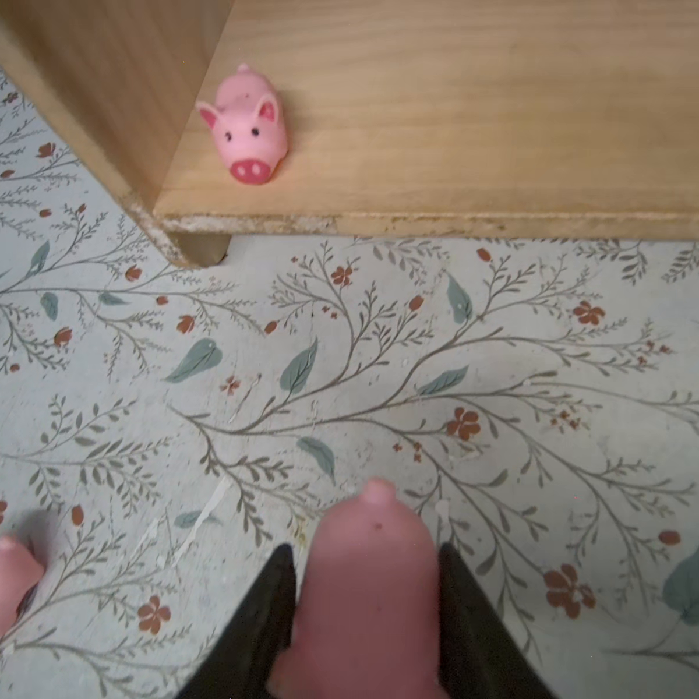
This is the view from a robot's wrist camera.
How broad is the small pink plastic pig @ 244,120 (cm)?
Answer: Roughly 3.1 cm.
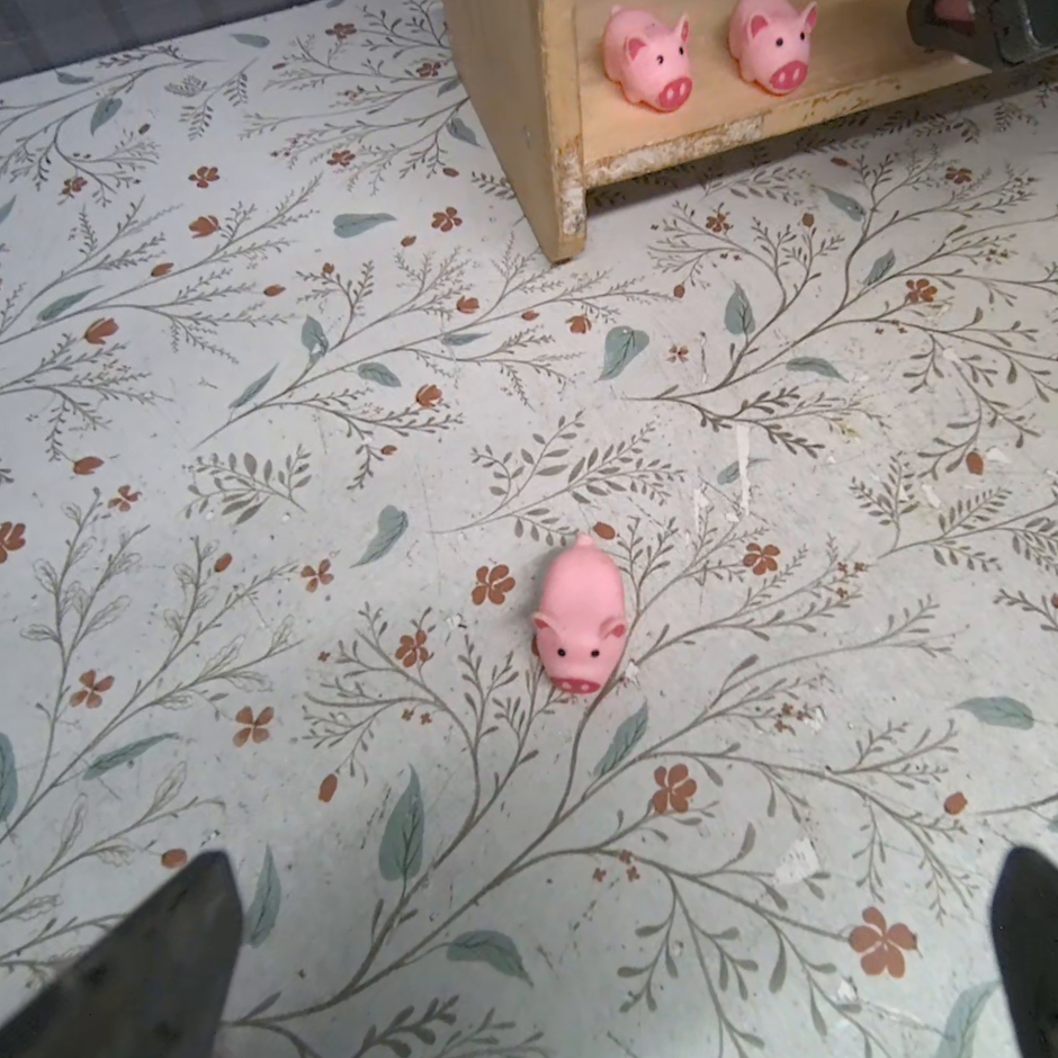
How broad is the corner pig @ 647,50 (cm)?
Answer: Roughly 3.9 cm.
